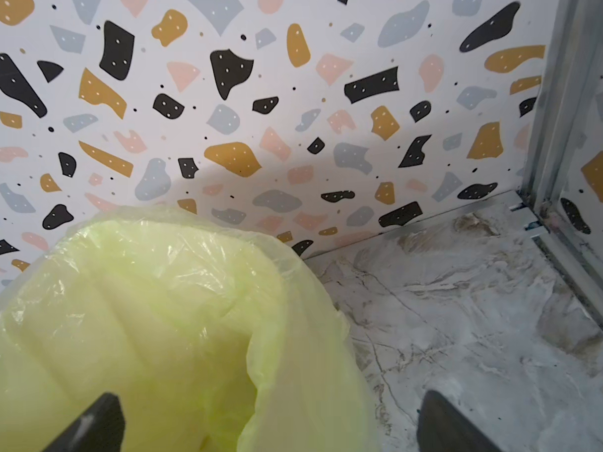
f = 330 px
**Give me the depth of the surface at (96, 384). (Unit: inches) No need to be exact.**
Looks like 10 in.

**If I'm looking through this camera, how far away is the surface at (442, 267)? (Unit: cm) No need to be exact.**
Depth: 42 cm.

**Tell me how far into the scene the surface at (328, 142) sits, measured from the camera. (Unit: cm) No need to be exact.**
Roughly 37 cm.

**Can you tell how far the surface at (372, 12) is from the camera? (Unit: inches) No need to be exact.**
Close to 11 in.

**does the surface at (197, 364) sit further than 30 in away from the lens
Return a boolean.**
false

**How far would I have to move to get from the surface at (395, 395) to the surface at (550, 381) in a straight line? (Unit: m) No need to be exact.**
They're about 0.13 m apart.

